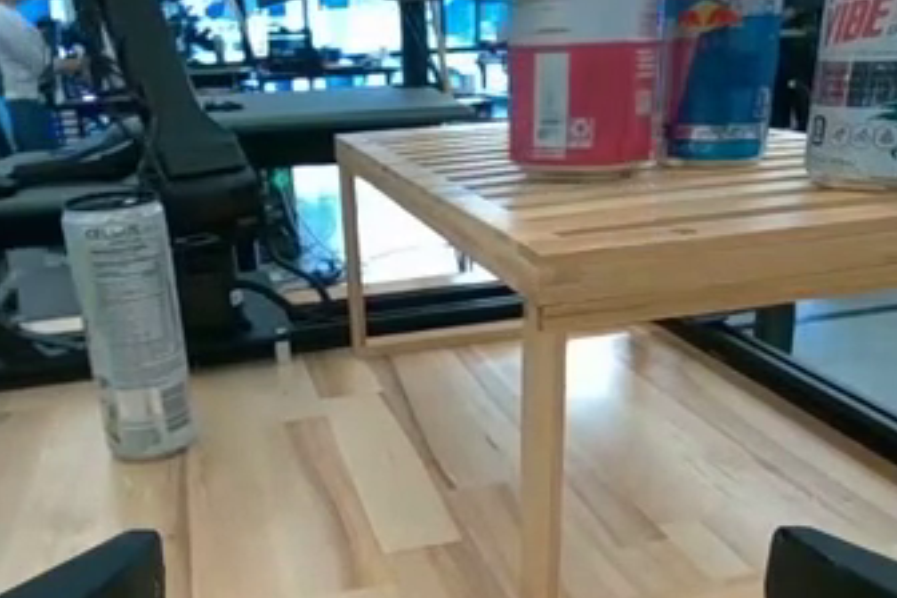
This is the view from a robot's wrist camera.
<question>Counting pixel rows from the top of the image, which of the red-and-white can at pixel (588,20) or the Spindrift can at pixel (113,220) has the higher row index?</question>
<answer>The Spindrift can.</answer>
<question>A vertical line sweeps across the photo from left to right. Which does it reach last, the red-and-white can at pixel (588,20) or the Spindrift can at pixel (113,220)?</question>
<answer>The red-and-white can.</answer>
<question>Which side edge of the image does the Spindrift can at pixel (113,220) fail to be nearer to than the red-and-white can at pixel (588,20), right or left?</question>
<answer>Right.</answer>
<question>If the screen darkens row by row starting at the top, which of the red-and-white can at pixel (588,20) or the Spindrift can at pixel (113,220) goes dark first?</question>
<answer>The red-and-white can.</answer>
